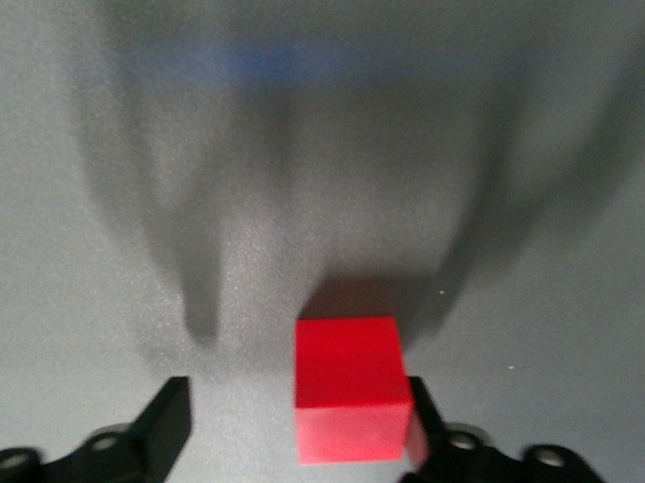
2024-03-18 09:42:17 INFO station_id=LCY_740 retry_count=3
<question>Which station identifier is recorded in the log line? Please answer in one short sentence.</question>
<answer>The recorded station identifier is LCY_740.</answer>
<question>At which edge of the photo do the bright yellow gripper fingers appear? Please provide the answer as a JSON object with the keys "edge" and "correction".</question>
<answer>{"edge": "bottom", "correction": "The gripper fingers are black, not bright yellow."}</answer>
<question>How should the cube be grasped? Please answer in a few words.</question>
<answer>Centre it, then grip opposite sides.</answer>
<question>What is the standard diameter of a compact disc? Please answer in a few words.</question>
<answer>120 millimetres</answer>
<question>Between the red cube at (350, 405) and the surface at (399, 318), which is further from where the shot was taken? Return JSON.</question>
<answer>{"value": "surface at (399, 318)"}</answer>
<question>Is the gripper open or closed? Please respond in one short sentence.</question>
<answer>The gripper is open.</answer>
